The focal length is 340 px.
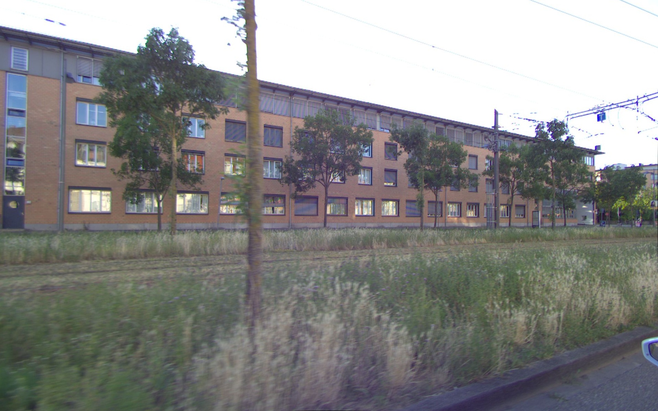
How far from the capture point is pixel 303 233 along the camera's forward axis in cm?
1302

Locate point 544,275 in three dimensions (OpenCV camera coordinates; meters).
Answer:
(3.05, 0.93, 4.84)

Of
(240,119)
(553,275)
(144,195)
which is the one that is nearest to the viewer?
(240,119)

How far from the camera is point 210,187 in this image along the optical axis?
3099 cm

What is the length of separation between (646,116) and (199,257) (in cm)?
2216

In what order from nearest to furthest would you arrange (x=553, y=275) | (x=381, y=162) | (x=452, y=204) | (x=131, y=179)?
(x=553, y=275)
(x=131, y=179)
(x=381, y=162)
(x=452, y=204)

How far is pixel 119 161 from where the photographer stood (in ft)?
90.3

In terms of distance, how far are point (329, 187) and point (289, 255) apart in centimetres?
3197

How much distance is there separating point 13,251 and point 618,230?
3399 cm

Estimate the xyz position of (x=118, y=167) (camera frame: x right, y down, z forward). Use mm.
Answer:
(-15023, -2721, 23730)

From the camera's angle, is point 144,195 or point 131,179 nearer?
point 131,179

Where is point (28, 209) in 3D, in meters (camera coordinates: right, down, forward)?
(-22.18, 0.13, 24.74)

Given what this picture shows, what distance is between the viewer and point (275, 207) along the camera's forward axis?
113 ft

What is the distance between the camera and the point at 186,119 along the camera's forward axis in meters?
14.1

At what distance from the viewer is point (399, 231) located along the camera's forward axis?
1523 cm

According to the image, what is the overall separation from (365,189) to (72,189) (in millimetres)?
27685

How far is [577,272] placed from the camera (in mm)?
5312

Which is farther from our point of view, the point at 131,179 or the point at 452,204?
the point at 452,204

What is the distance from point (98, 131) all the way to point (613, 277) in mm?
32240

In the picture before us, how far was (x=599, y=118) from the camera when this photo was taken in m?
14.5

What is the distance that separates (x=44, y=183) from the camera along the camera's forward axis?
2520 cm

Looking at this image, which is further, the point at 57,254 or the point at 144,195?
the point at 144,195

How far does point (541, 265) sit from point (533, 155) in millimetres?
22918
